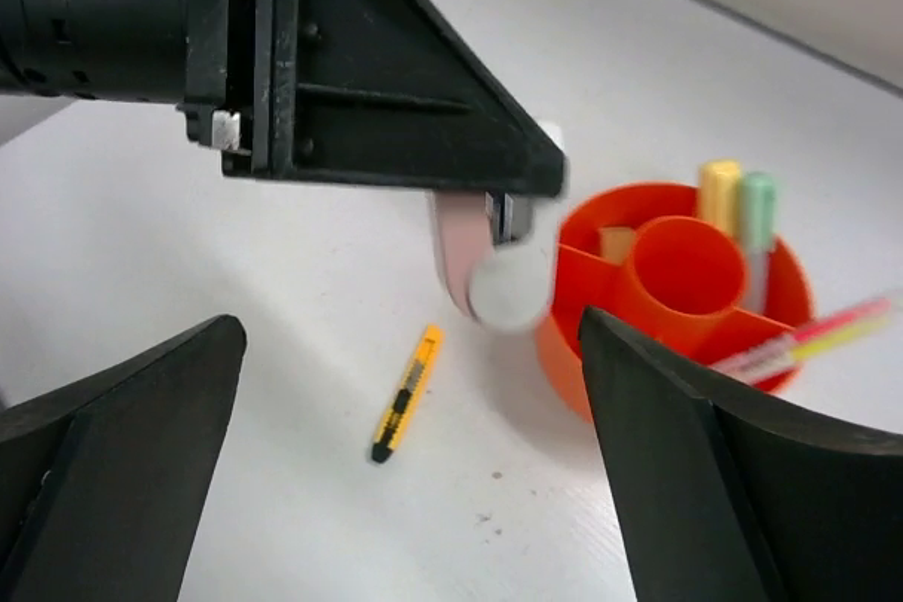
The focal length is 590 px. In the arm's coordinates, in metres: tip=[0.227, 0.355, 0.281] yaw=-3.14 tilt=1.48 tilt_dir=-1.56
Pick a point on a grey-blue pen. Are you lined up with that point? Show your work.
Grey-blue pen: pixel (759, 192)
Going straight down, the gripper lands at: (448, 520)
Gap right in the image ≈ 0.180 m
Gap up in the image ≈ 0.140 m
Image right, in the arm's axes = (cos(yaw), sin(yaw)) = (cos(-3.14), sin(-3.14)) = (-1.000, -0.002)
Image up, in the arm's axes = (-sin(yaw), cos(yaw)) = (0.002, -1.000)
Move = gap right × image right + gap up × image up = 0.180 × (-1.000, -0.002) + 0.140 × (0.002, -1.000) = (-0.180, -0.140) m
Goal = tip + move = (0.227, 0.355) + (-0.180, -0.140) = (0.047, 0.215) m
Distance to move = √((-0.180)² + (-0.140)²) = 0.228 m
Lined up (within 0.02 m)? 0.228 ≥ 0.02, so no
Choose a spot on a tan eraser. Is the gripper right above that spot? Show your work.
Tan eraser: pixel (614, 238)
Going straight down, the gripper lands at: (448, 520)
Gap right in the image ≈ 0.117 m
Gap up in the image ≈ 0.160 m
Image right, in the arm's axes = (cos(yaw), sin(yaw)) = (cos(-3.14), sin(-3.14)) = (-1.000, -0.002)
Image up, in the arm's axes = (-sin(yaw), cos(yaw)) = (0.002, -1.000)
Move = gap right × image right + gap up × image up = 0.117 × (-1.000, -0.002) + 0.160 × (0.002, -1.000) = (-0.117, -0.160) m
Goal = tip + move = (0.227, 0.355) + (-0.117, -0.160) = (0.110, 0.195) m
Distance to move = √((-0.117)² + (-0.160)²) = 0.198 m
Lined up (within 0.02 m)? 0.198 ≥ 0.02, so no
